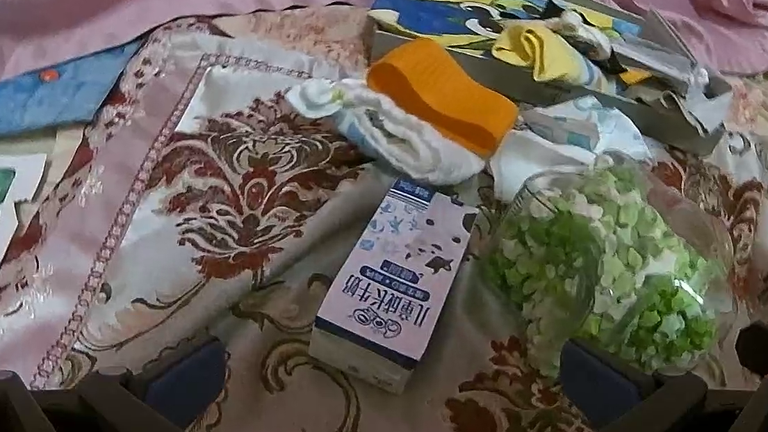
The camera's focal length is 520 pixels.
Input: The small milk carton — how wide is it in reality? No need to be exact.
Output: 0.05 m or so.
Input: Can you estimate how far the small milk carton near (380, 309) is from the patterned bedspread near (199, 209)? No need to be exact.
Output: Estimated: 0.13 m.
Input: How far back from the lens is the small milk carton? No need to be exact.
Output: The small milk carton sits about 0.24 m away.
